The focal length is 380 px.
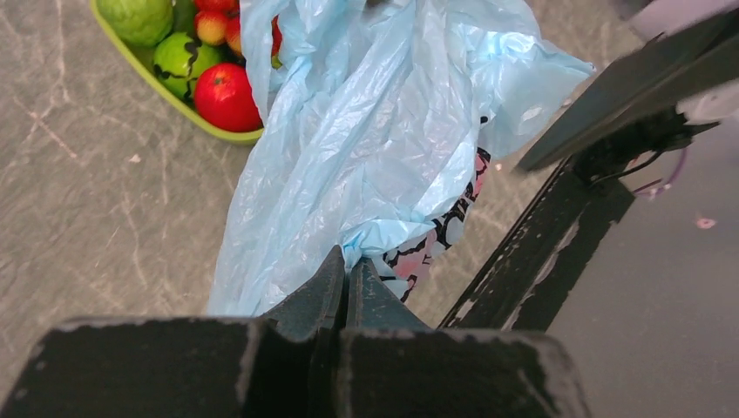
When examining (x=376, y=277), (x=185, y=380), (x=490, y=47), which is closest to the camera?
(x=185, y=380)

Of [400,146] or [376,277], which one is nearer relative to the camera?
[376,277]

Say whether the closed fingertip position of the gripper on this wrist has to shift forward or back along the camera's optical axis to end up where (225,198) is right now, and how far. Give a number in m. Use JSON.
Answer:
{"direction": "forward", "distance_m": 0.332}

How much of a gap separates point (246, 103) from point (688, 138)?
1.884ft

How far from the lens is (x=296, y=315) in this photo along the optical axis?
0.266 ft

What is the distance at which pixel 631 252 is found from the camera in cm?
58.8

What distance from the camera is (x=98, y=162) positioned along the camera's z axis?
0.458 meters

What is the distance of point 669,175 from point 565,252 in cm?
26.7

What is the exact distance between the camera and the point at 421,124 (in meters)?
0.142

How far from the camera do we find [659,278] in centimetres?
58.9

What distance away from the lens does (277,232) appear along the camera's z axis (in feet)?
0.604

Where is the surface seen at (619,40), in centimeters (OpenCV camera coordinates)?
(46.7, -31.9, 69.3)

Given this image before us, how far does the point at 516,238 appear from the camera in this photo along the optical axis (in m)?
0.554

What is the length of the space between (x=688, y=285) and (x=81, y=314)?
857mm

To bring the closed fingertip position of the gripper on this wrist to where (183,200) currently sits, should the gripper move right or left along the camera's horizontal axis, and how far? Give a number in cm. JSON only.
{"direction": "left", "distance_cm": 22.6}

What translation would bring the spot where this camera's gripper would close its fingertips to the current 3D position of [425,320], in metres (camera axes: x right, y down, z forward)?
(0.082, 0.128, 0.352)

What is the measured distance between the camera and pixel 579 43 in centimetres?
67.0

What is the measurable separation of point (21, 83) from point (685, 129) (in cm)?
84.8

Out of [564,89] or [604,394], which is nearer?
[564,89]

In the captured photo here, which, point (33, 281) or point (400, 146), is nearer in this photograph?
point (400, 146)

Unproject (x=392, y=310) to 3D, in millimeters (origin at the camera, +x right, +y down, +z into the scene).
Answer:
(5, 22, 85)

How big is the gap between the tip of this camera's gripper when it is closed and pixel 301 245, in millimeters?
28

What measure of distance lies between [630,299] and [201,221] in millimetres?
629

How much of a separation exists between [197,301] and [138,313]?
64mm

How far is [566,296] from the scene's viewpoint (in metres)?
0.547

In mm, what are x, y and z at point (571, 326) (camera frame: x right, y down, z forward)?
(292, 167, 538)

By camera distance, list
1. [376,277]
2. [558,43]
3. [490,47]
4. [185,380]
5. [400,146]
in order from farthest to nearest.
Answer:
1. [558,43]
2. [490,47]
3. [400,146]
4. [376,277]
5. [185,380]
